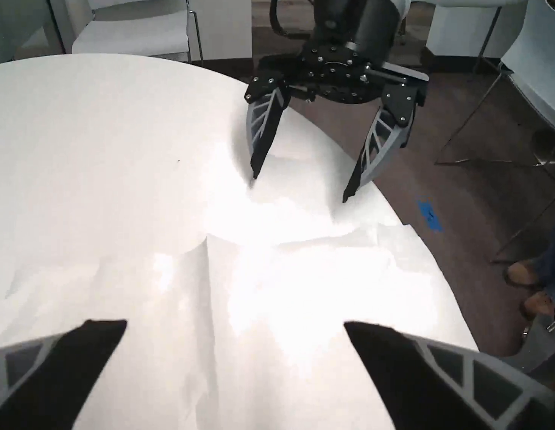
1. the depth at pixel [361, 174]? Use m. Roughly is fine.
0.28m
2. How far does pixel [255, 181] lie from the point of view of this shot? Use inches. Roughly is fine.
13in
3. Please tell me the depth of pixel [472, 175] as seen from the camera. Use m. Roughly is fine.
1.54m
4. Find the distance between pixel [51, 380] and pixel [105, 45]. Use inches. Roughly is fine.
61in
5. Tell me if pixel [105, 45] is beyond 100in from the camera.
No
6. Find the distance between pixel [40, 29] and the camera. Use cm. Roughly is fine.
158cm
